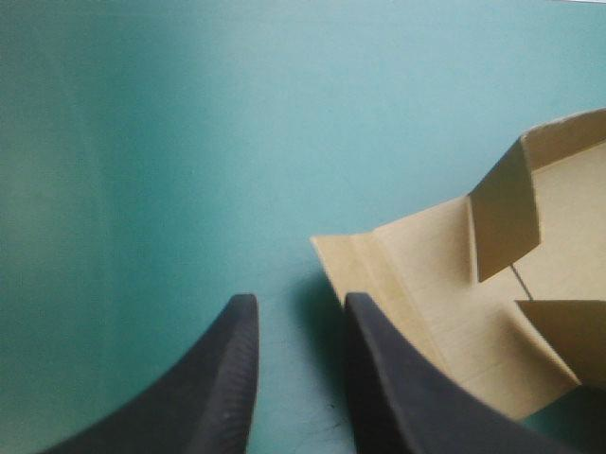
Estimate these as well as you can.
straight-line distance the surface at (197,274) to the surface at (86,300) = 0.081 meters
camera depth of the surface at (447,418) = 0.066 meters
the surface at (86,300) z distance from camera = 0.348 meters
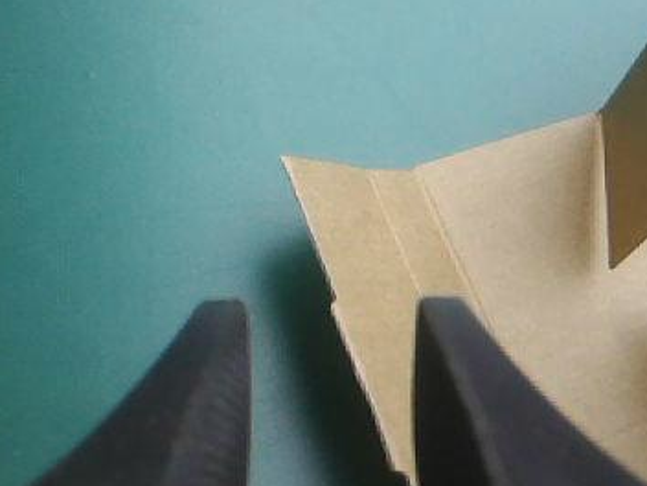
straight-line distance the surface at (337,448) to the surface at (285,194) = 0.107 meters
camera depth of the surface at (368,61) = 0.424 meters
the surface at (302,175) z distance from camera = 0.324 meters
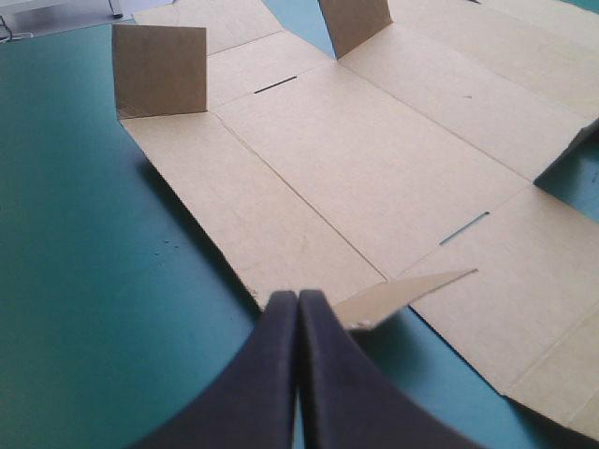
straight-line distance the surface at (310,237) to the surface at (19,257) = 0.229 meters
camera depth of the surface at (414,355) = 0.299 meters
the surface at (346,145) z distance from camera = 0.432 meters
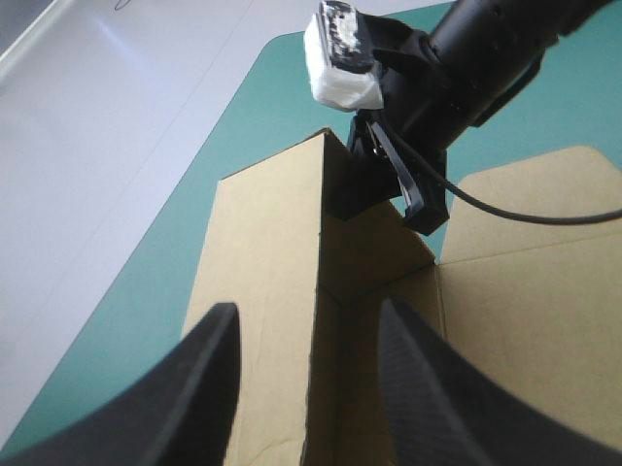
straight-line distance the surface at (576,416) to the surface at (189,378) = 0.317 meters
camera depth of the surface at (583,235) = 0.372 meters
the surface at (576,416) z distance from camera = 0.311 meters
